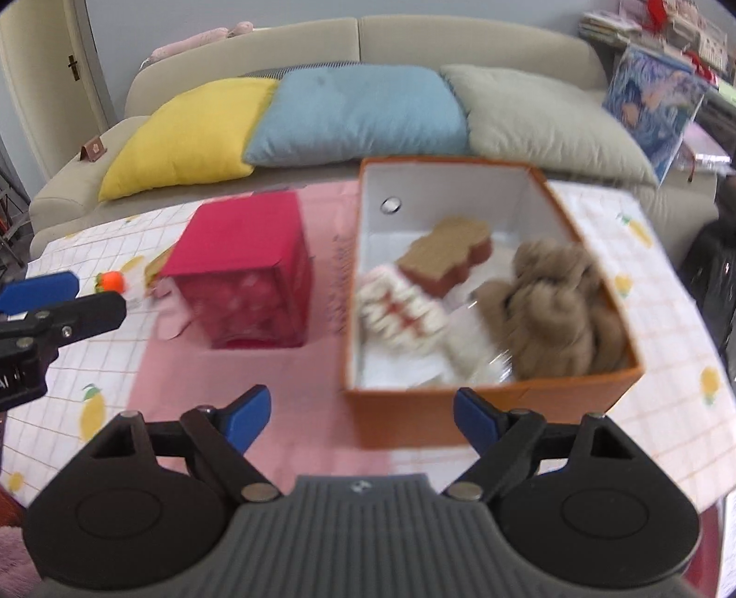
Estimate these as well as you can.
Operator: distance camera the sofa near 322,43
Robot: 97.5 centimetres
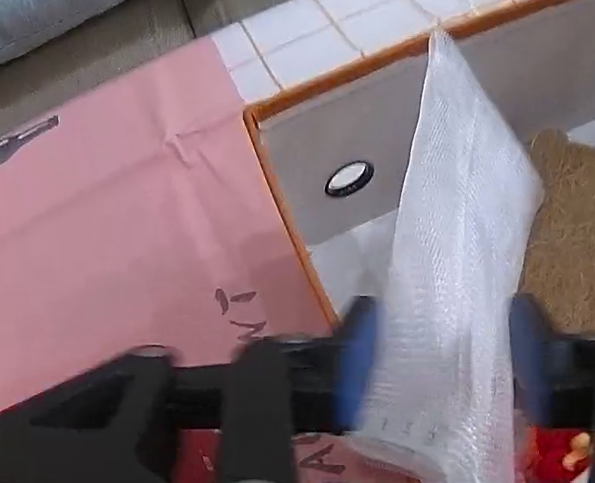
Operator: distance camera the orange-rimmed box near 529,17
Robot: 22.2 centimetres
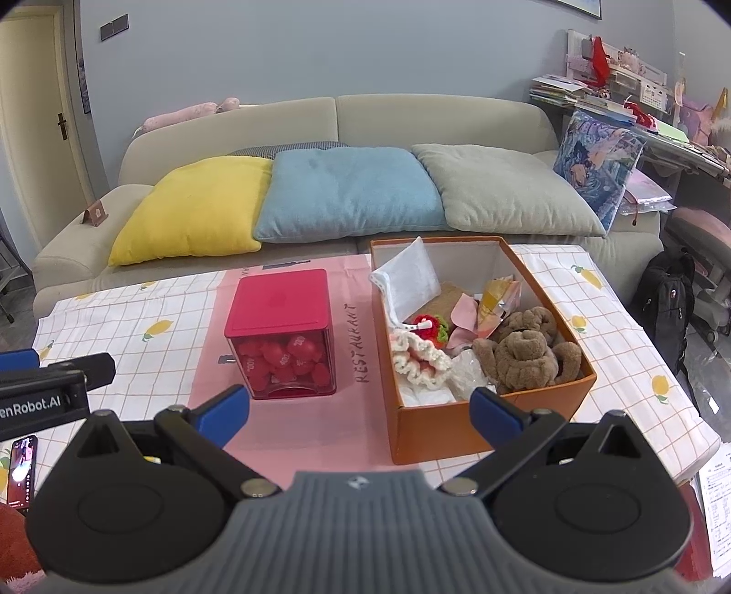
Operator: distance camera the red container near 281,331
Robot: 36.2 centimetres
